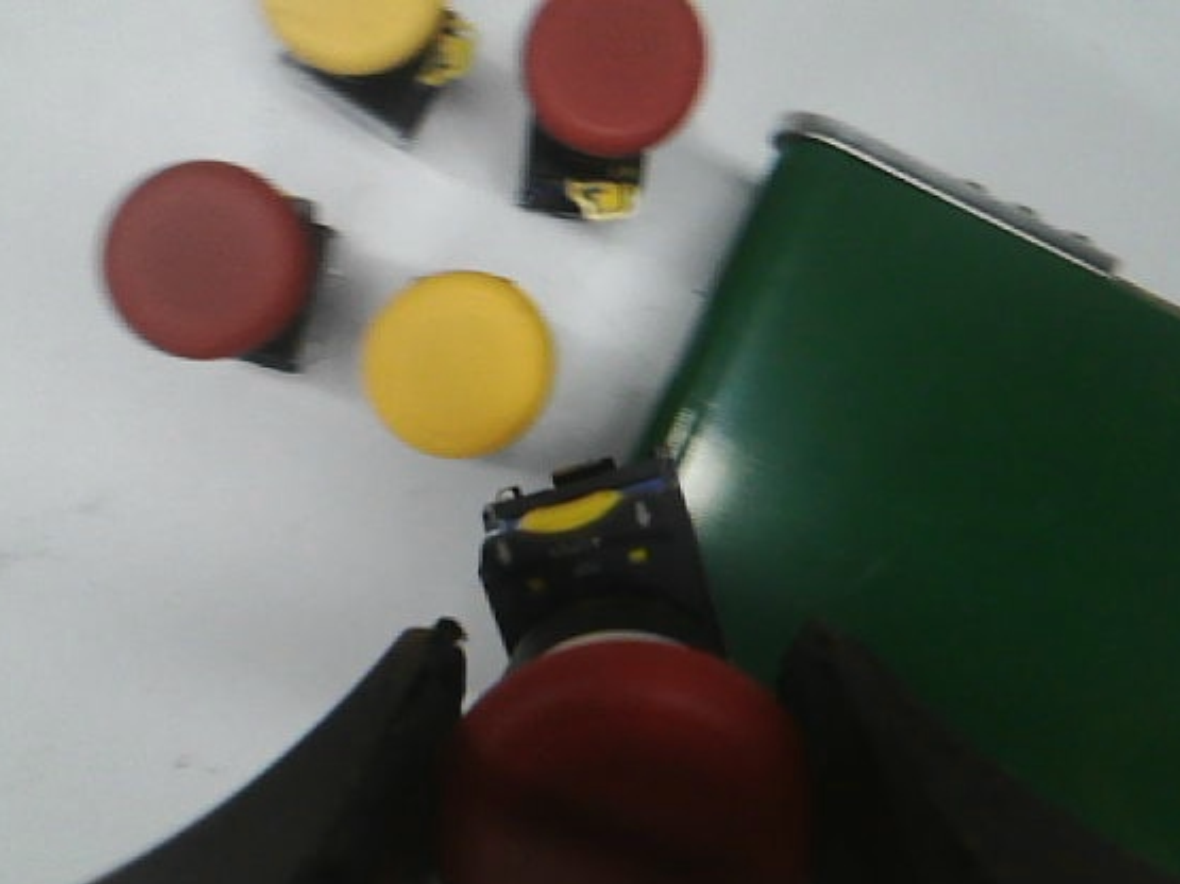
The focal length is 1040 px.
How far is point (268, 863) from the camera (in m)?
0.067
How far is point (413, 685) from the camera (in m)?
0.096
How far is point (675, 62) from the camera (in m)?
0.211
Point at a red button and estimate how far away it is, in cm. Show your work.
Position in the image: (209, 253)
Edges: (148, 338), (268, 184)
Size in the image = sqrt((268 - 148)^2 + (338 - 184)^2) = 195 px
Actual size: about 3.8 cm
Depth = focal length * actual size / size in the image = 1040 * 3.8 / 195 = 20.3 cm
